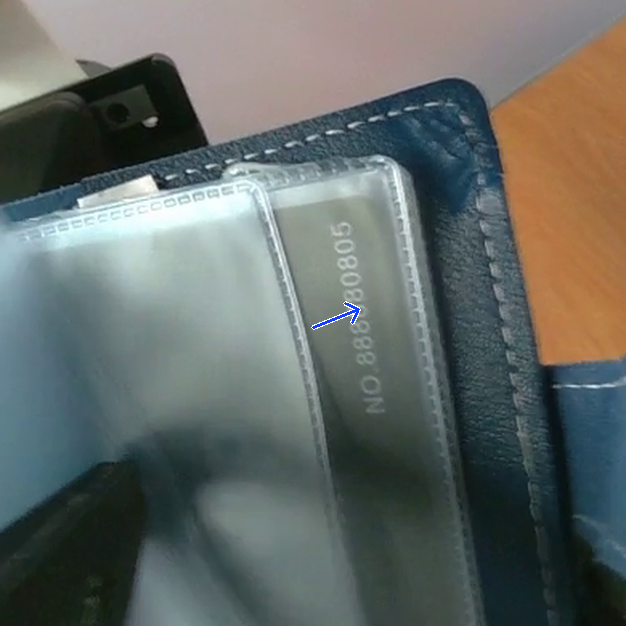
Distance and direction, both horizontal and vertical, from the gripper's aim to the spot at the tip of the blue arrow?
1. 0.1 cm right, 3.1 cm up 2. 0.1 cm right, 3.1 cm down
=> 1
